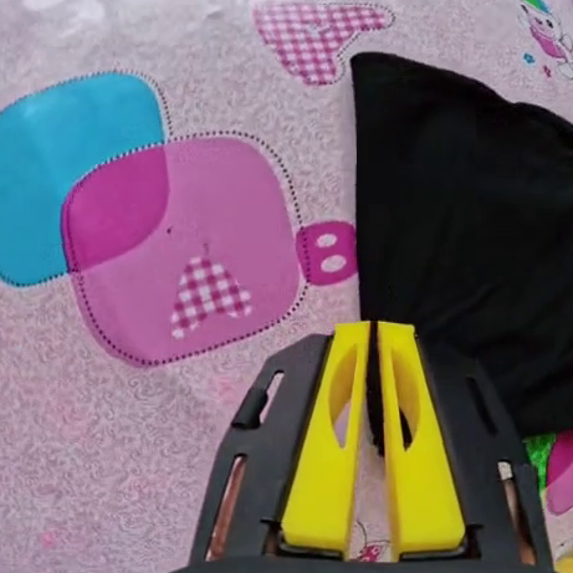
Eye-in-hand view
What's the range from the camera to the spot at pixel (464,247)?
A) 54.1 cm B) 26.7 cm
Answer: B
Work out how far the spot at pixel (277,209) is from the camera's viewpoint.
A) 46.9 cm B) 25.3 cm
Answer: B
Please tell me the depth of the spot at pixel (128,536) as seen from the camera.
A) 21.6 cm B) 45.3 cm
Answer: A
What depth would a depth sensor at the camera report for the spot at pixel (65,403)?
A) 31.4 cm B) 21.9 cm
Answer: B
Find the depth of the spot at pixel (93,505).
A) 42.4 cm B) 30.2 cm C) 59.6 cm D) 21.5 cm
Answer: D
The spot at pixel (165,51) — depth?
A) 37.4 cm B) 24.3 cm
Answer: B
